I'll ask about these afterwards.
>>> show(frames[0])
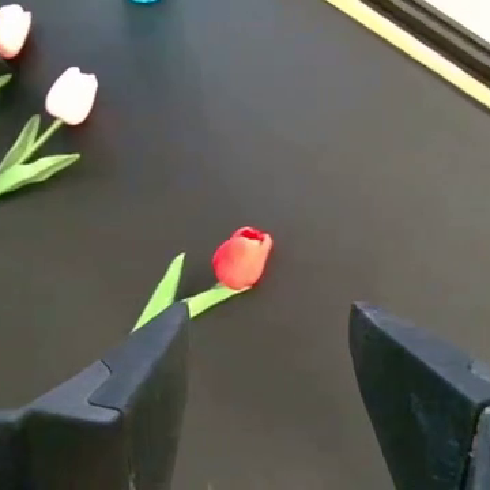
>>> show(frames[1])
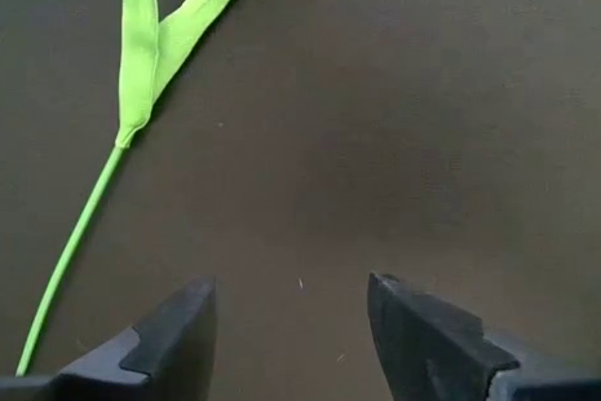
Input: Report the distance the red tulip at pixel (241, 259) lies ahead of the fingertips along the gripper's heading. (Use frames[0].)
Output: The red tulip at pixel (241, 259) lies ahead of the gripper tips, along the gripper axis, by 19.3 cm.
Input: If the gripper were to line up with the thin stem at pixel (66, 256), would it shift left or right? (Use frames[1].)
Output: Horizontally, the thin stem at pixel (66, 256) is offset from the gripper to the left.
